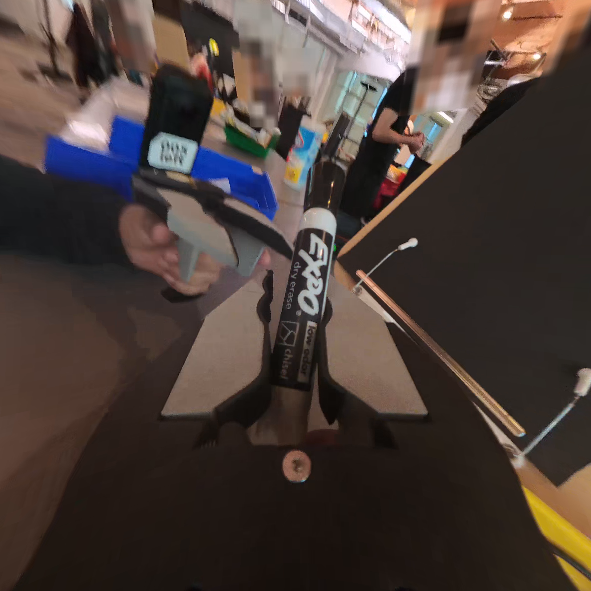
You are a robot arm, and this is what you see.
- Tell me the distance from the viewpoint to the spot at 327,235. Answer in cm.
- about 10.6 cm
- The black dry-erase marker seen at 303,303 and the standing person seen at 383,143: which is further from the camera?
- the standing person
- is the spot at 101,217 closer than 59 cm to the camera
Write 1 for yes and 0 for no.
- 1
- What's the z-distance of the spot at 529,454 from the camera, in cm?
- about 19.9 cm
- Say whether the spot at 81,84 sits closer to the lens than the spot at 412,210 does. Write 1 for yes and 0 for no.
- 0
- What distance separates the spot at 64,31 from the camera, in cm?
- about 363.8 cm
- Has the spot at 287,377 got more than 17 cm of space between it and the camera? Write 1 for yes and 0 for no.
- 0
